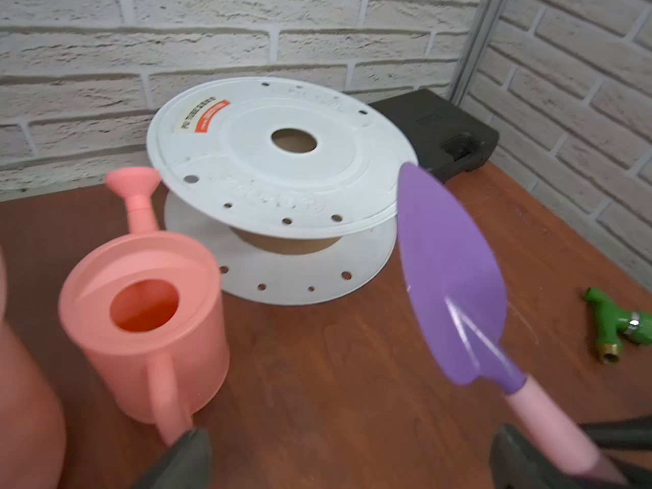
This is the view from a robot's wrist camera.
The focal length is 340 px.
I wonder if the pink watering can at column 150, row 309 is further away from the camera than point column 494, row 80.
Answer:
Nope.
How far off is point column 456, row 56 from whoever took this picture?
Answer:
Approximately 0.677 meters.
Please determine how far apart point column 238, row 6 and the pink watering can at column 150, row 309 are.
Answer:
Approximately 0.370 meters.
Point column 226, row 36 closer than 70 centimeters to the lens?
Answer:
Yep.
